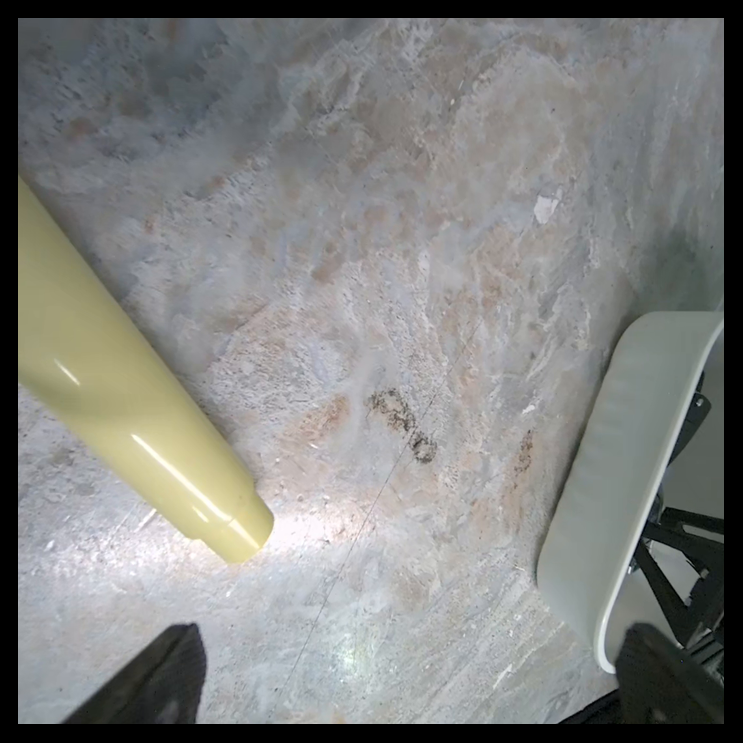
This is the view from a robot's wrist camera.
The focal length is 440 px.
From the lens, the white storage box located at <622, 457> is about 28 cm away.
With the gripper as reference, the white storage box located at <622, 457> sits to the right.
